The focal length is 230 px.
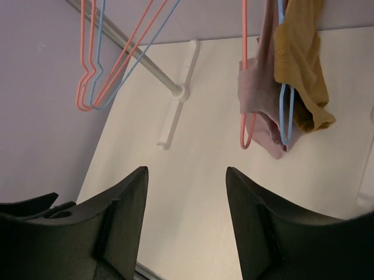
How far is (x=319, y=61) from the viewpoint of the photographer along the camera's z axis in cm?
52.7

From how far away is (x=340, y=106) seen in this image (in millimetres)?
495

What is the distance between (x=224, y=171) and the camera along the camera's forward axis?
0.58 meters

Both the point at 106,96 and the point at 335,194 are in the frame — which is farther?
the point at 106,96

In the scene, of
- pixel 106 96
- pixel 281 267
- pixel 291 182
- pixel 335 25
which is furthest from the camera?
pixel 106 96

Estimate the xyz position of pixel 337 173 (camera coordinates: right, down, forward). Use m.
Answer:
(0.302, 0.062, 0.462)

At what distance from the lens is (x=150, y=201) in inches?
26.17

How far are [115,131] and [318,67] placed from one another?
656mm

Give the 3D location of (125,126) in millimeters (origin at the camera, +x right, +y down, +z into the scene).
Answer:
(-226, -56, 809)

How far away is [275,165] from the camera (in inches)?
20.67

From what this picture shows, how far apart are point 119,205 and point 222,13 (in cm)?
65.1

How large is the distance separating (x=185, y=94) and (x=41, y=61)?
451 millimetres

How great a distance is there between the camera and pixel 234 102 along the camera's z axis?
0.63m

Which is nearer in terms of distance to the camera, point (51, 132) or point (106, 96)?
point (51, 132)

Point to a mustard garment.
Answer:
[301,52]

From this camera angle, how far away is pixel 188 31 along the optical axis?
0.73 m

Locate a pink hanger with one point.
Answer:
(244, 49)

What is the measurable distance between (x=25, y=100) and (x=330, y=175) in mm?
829

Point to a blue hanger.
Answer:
(285, 100)

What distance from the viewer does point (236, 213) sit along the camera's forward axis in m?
0.12
